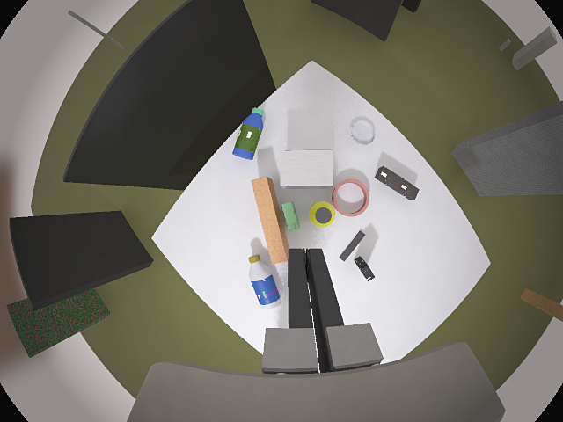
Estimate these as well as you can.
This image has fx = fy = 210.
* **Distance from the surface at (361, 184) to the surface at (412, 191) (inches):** 5.3 inches
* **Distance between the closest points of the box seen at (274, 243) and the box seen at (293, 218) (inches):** 0.5 inches
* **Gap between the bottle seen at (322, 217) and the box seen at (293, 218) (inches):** 1.2 inches
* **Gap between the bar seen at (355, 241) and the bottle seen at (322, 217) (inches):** 3.3 inches
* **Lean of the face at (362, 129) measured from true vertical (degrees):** 89°
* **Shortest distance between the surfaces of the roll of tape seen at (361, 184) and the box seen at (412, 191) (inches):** 1.5 inches
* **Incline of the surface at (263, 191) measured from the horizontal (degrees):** 0°
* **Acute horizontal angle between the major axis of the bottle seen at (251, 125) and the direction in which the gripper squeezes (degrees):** 73°
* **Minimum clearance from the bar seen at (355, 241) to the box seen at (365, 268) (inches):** 0.7 inches
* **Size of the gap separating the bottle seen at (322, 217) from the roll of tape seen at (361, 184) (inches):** 0.4 inches
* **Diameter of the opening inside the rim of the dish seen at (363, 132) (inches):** 2.5 inches
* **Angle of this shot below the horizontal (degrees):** 81°
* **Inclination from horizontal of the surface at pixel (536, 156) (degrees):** 90°
